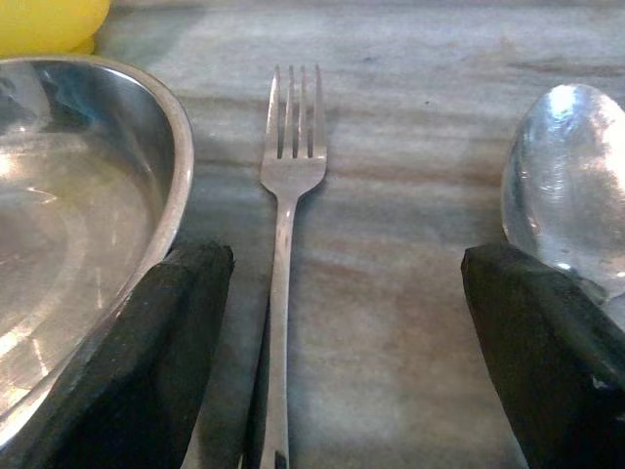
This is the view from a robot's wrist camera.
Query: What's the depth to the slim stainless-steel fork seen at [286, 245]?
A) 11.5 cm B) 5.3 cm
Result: A) 11.5 cm
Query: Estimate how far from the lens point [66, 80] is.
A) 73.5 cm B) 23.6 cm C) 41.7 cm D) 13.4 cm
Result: D) 13.4 cm
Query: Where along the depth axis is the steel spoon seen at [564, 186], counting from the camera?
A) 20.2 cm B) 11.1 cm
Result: B) 11.1 cm
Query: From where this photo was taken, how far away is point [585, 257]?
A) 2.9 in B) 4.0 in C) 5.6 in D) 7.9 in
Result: B) 4.0 in
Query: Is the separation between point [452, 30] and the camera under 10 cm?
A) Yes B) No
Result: B) No
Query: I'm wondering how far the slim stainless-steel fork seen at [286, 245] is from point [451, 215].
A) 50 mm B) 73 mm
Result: A) 50 mm
